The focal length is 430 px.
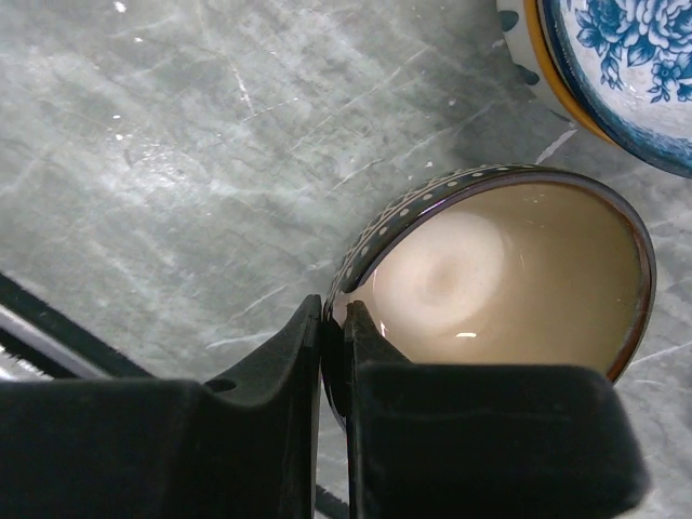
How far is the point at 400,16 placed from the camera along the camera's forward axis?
6.03 inches

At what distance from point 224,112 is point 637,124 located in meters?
0.14

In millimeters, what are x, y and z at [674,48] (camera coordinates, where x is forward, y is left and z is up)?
(135, -103, 67)

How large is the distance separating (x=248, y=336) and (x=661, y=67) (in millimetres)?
190

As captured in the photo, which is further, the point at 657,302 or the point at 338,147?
the point at 657,302

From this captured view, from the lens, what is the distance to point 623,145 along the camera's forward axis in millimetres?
105

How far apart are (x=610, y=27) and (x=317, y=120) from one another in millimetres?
103

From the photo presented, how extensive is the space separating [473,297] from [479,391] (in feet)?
0.50

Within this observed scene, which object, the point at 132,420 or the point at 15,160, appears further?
the point at 15,160

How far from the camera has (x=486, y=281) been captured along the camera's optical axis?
0.18 meters

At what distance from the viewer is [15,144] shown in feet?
0.52

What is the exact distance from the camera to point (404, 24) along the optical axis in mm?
154

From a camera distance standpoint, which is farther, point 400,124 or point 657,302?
point 657,302

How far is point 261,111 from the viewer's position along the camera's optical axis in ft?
0.53

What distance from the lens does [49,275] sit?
0.593ft

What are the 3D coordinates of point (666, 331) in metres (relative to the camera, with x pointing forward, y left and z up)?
(0.218, -0.162, -0.039)

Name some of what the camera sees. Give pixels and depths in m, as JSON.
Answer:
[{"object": "dark brown-black bowl", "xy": [508, 281], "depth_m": 0.175}]

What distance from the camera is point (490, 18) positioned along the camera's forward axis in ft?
0.51
